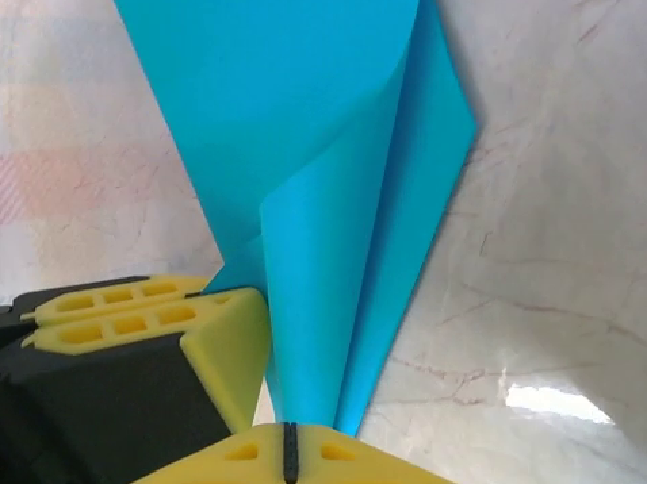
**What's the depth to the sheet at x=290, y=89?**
It's roughly 5.3 inches from the lens.

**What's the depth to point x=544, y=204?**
It's roughly 3.7 inches from the lens.

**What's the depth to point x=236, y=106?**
It's roughly 5.9 inches from the lens.

